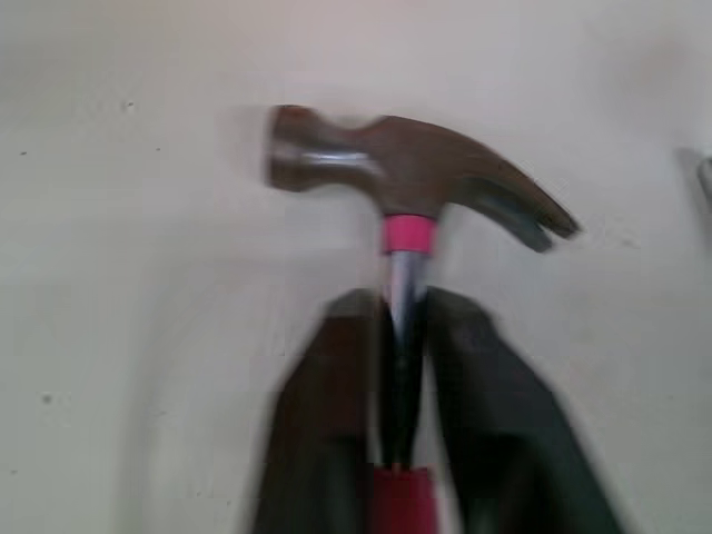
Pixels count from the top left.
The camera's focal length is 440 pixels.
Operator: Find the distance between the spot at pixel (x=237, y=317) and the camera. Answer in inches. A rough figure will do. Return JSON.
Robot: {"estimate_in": 4}
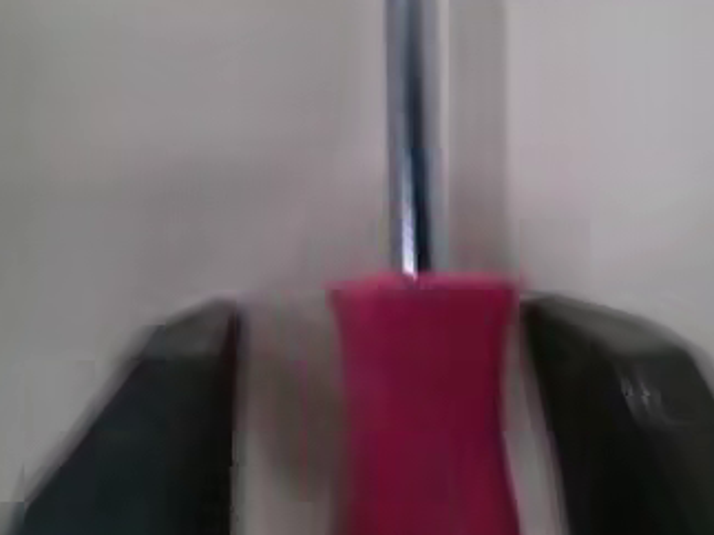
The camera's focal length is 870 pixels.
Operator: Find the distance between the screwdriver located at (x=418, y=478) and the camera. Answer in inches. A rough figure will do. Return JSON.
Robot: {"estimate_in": 3}
